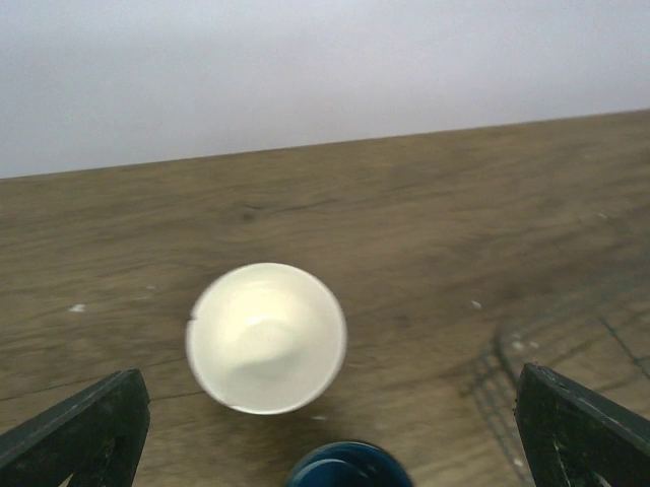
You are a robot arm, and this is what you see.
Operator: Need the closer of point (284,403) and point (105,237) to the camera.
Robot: point (284,403)
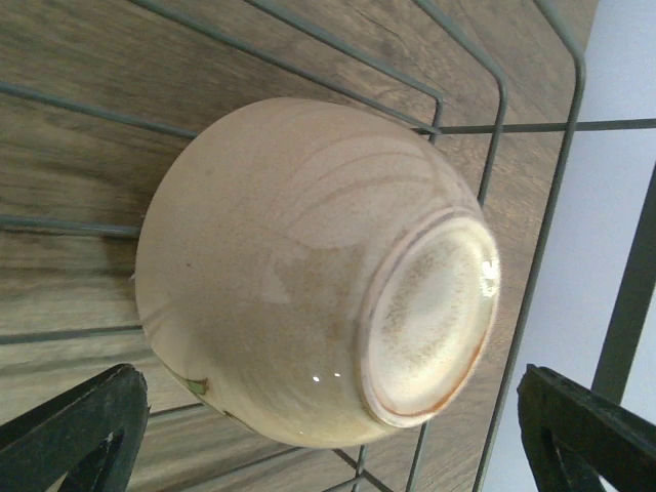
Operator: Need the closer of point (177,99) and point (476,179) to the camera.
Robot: point (177,99)
